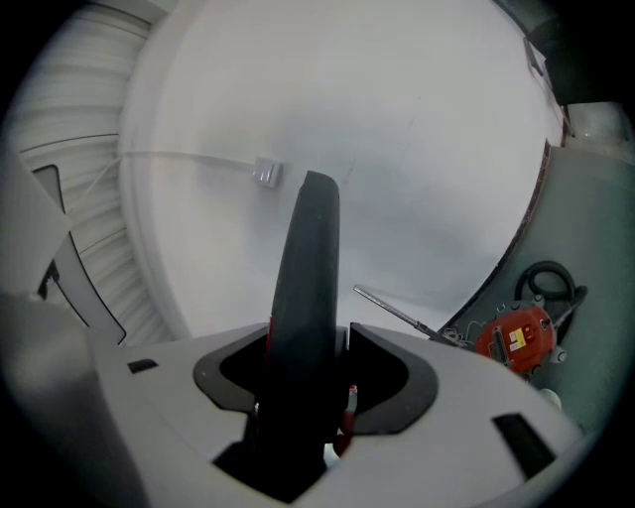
### Quick one: depth of the surface at (351, 267)? Roughly is fine.
around 66 cm

### The surface at (444, 263) — depth? Roughly is fine.
around 57 cm

### Depth to the surface at (207, 224), please. Roughly is fine.
around 67 cm

### is the surface at (257, 254) closer than 50 cm to the camera
Reply YES or NO.
NO

### what depth is the surface at (185, 200) at
Roughly is fine.
around 63 cm

### how far the surface at (441, 145) from the surface at (257, 254)
Roughly is fine.
around 90 cm

### Next, the distance between the surface at (207, 224) and the surface at (444, 263). Roughly is fine.
around 119 cm

